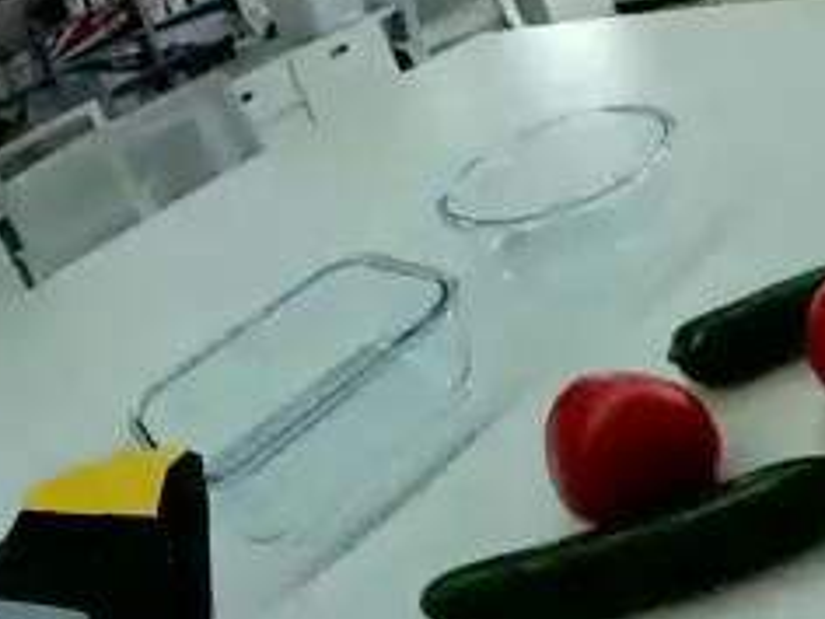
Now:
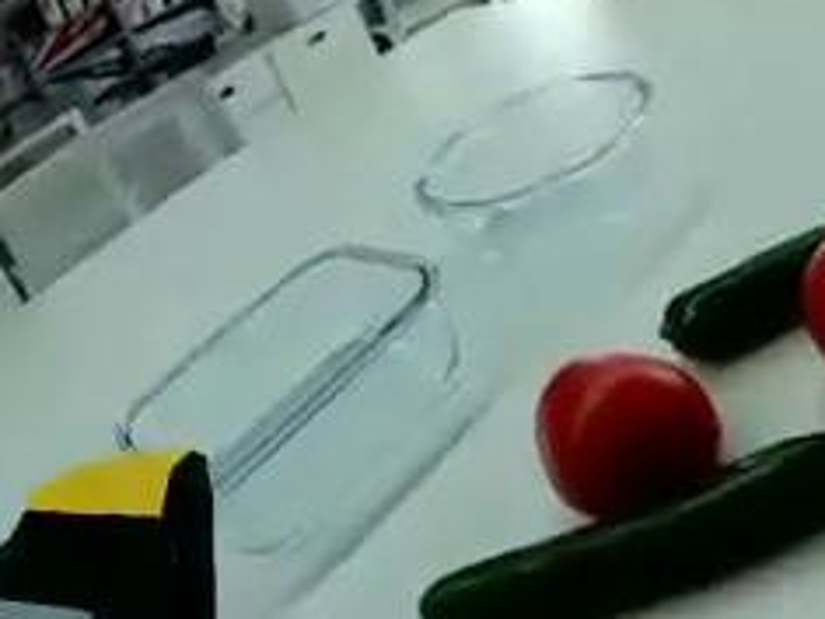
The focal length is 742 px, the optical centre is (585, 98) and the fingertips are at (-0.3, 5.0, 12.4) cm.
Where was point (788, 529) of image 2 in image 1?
[780, 545]
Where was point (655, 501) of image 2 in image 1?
[656, 511]
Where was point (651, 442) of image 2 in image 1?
[655, 456]
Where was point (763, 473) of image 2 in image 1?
[760, 491]
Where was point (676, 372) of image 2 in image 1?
[681, 392]
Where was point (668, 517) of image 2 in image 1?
[669, 526]
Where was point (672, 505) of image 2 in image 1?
[673, 515]
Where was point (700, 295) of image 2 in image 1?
[709, 322]
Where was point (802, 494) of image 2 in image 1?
[794, 514]
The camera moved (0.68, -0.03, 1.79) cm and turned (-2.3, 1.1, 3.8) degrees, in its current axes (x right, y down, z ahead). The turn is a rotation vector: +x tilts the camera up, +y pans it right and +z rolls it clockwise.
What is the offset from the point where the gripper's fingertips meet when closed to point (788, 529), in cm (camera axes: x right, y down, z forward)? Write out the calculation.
In image 1: (780, 545)
Lens distortion: too large to triangulate
Depth by eye: about 21.7 cm
Right of the camera: about 7.0 cm
Down from the camera: about 14.8 cm
From the fingertips = (right, down, depth) - fingertips = (7.0, 14.8, 21.7) - (-0.3, 5.0, 12.4) = (7.3, 9.8, 9.3) cm
If I closed now, would that point be between the fingertips? no
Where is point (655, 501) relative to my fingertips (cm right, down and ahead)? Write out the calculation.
In image 1: (656, 511)
Lens distortion: too large to triangulate
Depth by eye: about 22.9 cm
Right of the camera: about 2.4 cm
Down from the camera: about 14.0 cm
From the fingertips = (right, down, depth) - fingertips = (2.4, 14.0, 22.9) - (-0.3, 5.0, 12.4) = (2.7, 9.0, 10.5) cm
If I closed now, would that point be between the fingertips? no
